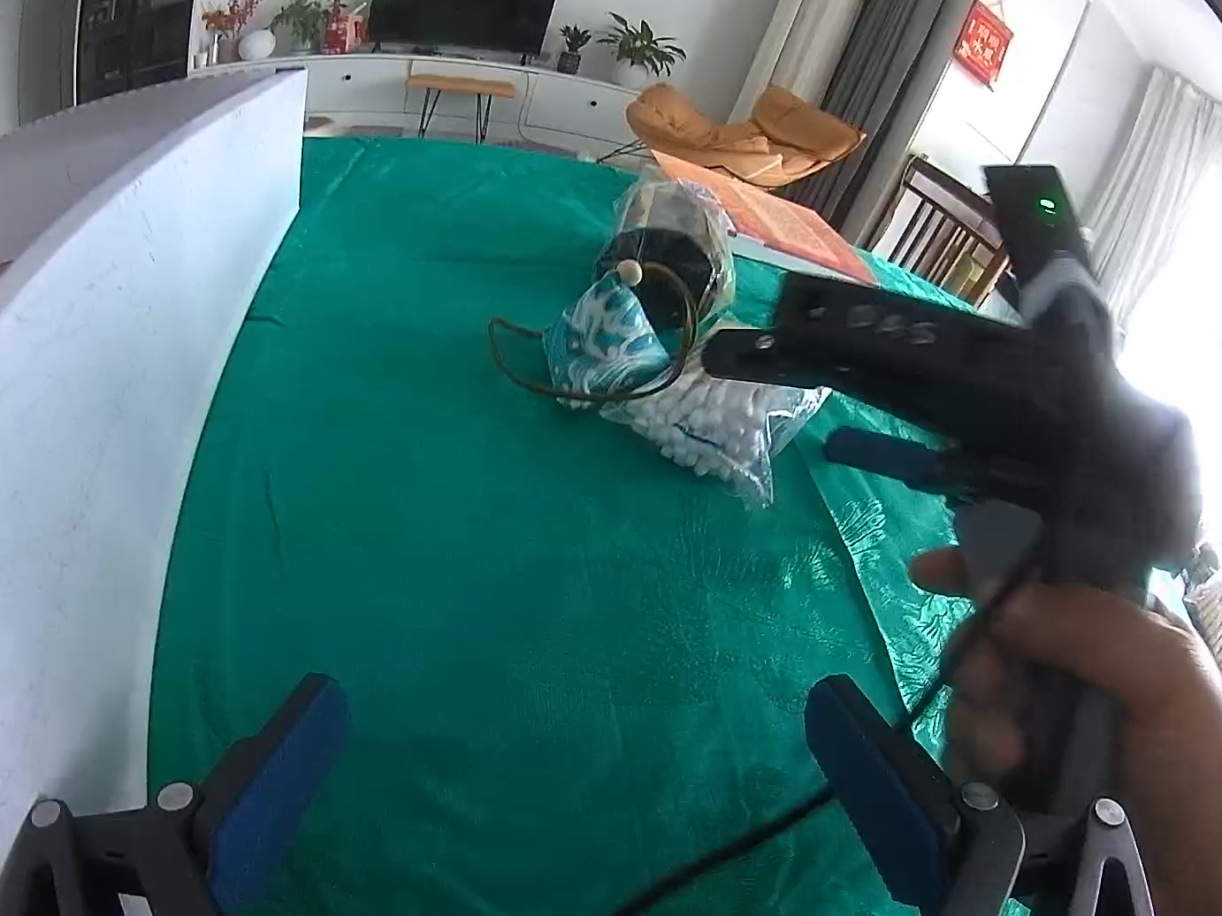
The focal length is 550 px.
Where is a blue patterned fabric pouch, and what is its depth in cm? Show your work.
Position in the image: (602, 347)
Edges: (550, 371), (646, 317)
Apparent span = sqrt((646 - 550)^2 + (371 - 317)^2) = 110 px
True span: about 4.0 cm
Depth = focal length * true span / apparent span = 550 * 4.0 / 110 = 20.0 cm
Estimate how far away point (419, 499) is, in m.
0.160
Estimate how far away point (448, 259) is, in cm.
25.6
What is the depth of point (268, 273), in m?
0.215
